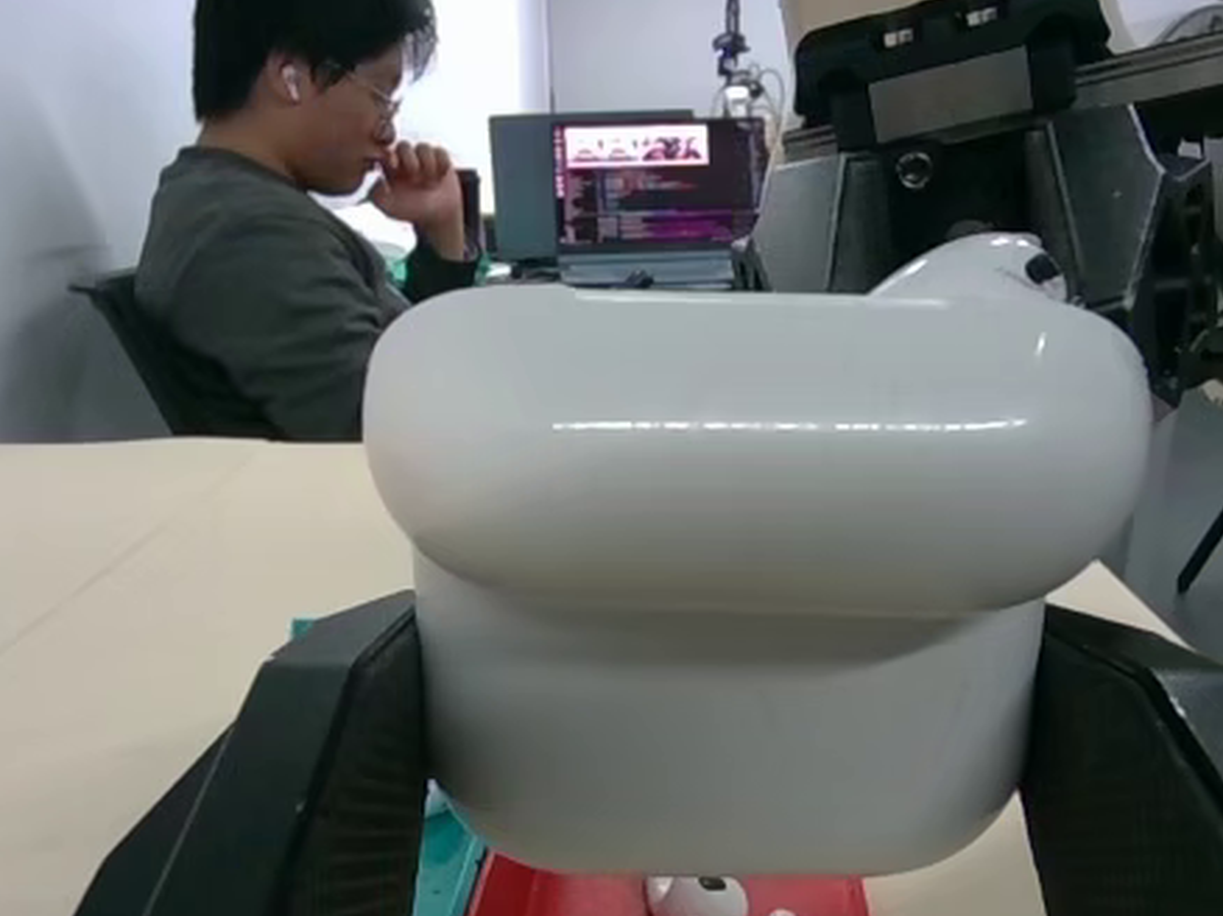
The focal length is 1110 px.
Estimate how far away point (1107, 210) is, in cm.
13.9
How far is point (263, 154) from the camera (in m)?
1.028
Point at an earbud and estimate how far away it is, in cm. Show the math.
Position in the image: (688, 906)
Edge pixels: (649, 907), (746, 907)
Size in pixels = 746 - 649 = 97 px
Real size ≈ 2.1 cm
Distance = focal length · real size / size in pixels = 1110 · 2.1 / 97 = 24.0 cm
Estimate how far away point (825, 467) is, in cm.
7.2
